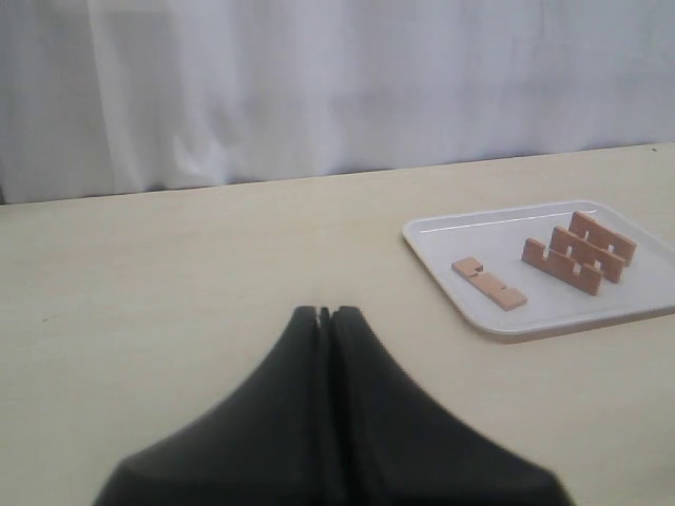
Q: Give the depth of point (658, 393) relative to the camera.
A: 35.7 cm
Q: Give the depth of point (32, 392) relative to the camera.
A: 38.7 cm
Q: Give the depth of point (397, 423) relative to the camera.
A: 7.1 cm
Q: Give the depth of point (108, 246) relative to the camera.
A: 56.5 cm
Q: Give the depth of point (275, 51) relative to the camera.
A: 62.0 cm
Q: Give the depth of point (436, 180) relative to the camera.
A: 68.6 cm
